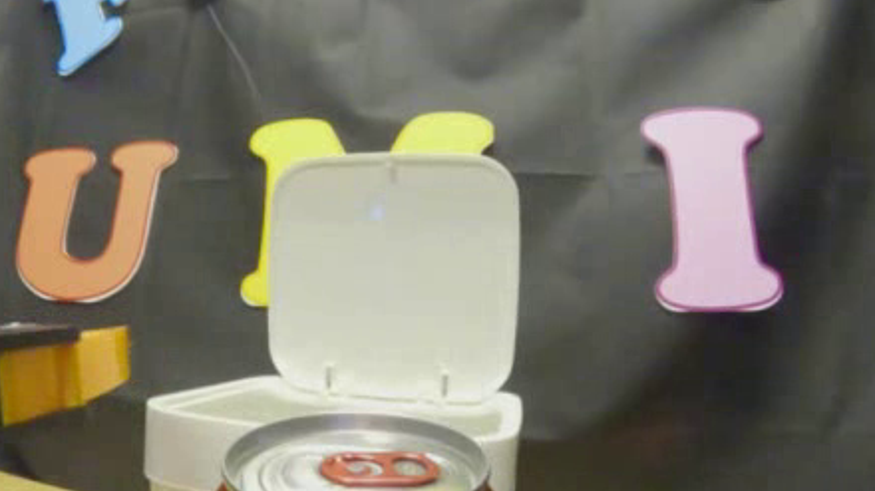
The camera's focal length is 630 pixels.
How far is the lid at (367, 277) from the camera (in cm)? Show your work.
Actual size ~ 19.3 cm
Edges: (269, 277), (518, 277)
Size in pixels = 518 - 269 = 249 px
Depth = focal length * actual size / size in pixels = 630 * 19.3 / 249 = 48.8 cm
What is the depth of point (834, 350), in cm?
64.2
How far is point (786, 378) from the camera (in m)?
0.663
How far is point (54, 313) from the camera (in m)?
0.953
